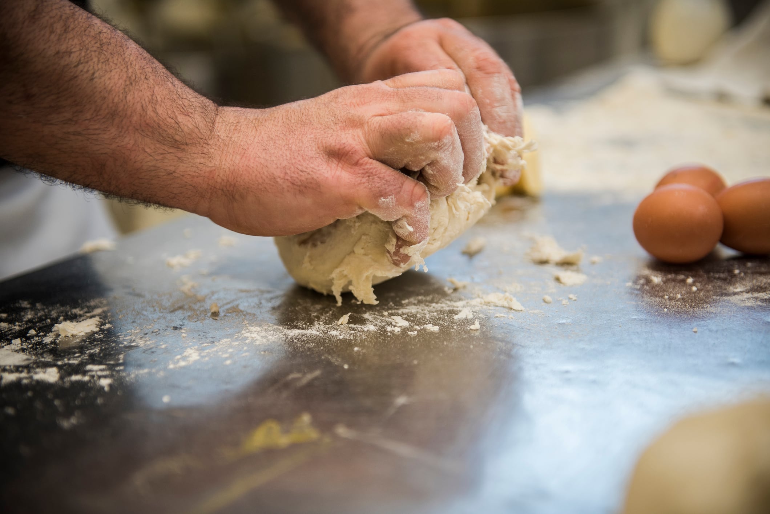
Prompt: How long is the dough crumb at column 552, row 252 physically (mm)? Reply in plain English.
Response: The estimate for the length of the dough crumb at column 552, row 252 is 32 mm.

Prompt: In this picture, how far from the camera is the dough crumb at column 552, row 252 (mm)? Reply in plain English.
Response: The dough crumb at column 552, row 252 lies at roughly 447 mm from the camera.

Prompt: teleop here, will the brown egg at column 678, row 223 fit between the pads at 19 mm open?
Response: No.

